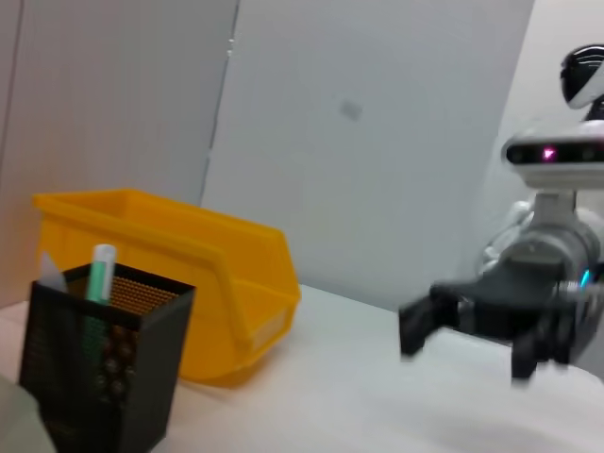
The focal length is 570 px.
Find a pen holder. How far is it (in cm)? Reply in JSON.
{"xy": [99, 363], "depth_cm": 32.5}
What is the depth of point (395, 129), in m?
0.832
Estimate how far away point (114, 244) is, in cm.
48.2
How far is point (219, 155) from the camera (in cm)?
88.7
